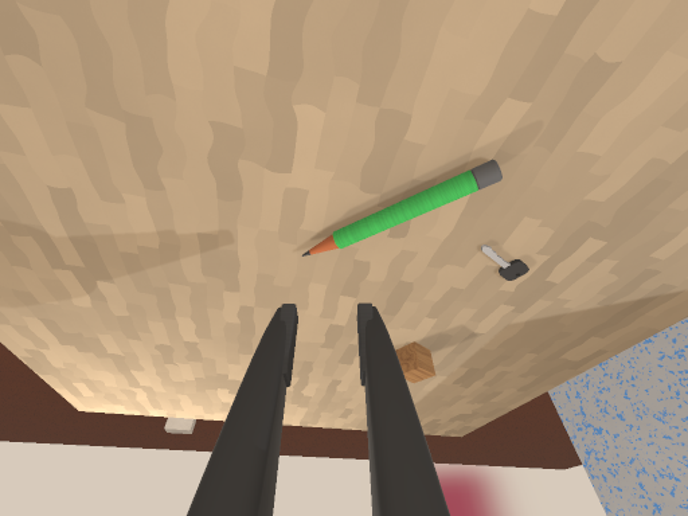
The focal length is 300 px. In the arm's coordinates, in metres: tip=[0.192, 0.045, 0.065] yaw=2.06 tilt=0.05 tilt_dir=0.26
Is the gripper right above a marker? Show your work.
Marker: pixel (413, 207)
Going straight down, the gripper lands at: (331, 211)
Offset right in the picture ≈ 0.051 m
Offset up in the picture ≈ 0.011 m
Picture right, in the arm's axes = (cos(yaw), sin(yaw)) = (cos(2.06), sin(2.06)) = (-0.470, 0.883)
Picture up, in the arm's axes = (-sin(yaw), cos(yaw)) = (-0.883, -0.470)
Move = offset right * picture right + offset up * picture up = 0.051 * (-0.470, 0.883) + 0.011 * (-0.883, -0.470) = (-0.034, 0.040) m
Goal = tip + move = (0.192, 0.045) + (-0.034, 0.040) = (0.158, 0.085) m
Distance to move = sqrt((-0.034)^2 + 0.040^2) = 0.052 m
Lined up (within 0.02 m)? 0.052 >= 0.02, so no
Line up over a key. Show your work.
Key: pixel (507, 268)
Going straight down, the gripper lands at: (331, 211)
Offset right in the picture ≈ 0.139 m
Offset up in the picture ≈ -0.054 m
Picture right, in the arm's axes = (cos(yaw), sin(yaw)) = (cos(2.06), sin(2.06)) = (-0.470, 0.883)
Picture up, in the arm's axes = (-sin(yaw), cos(yaw)) = (-0.883, -0.470)
Move = offset right * picture right + offset up * picture up = 0.139 * (-0.470, 0.883) + (-0.054) * (-0.883, -0.470) = (-0.018, 0.148) m
Goal = tip + move = (0.192, 0.045) + (-0.018, 0.148) = (0.174, 0.193) m
Distance to move = sqrt((-0.018)^2 + 0.148^2) = 0.149 m
Already lined up (within 0.02 m)? 0.149 >= 0.02, so no
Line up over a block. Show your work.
Block: pixel (415, 362)
Going straight down, the gripper lands at: (331, 211)
Offset right in the picture ≈ 0.083 m
Offset up in the picture ≈ -0.178 m
Picture right, in the arm's axes = (cos(yaw), sin(yaw)) = (cos(2.06), sin(2.06)) = (-0.470, 0.883)
Picture up, in the arm's axes = (-sin(yaw), cos(yaw)) = (-0.883, -0.470)
Move = offset right * picture right + offset up * picture up = 0.083 * (-0.470, 0.883) + (-0.178) * (-0.883, -0.470) = (0.118, 0.157) m
Goal = tip + move = (0.192, 0.045) + (0.118, 0.157) = (0.310, 0.202) m
Distance to move = sqrt(0.118^2 + 0.157^2) = 0.196 m
Already lined up (within 0.02 m)? 0.196 >= 0.02, so no
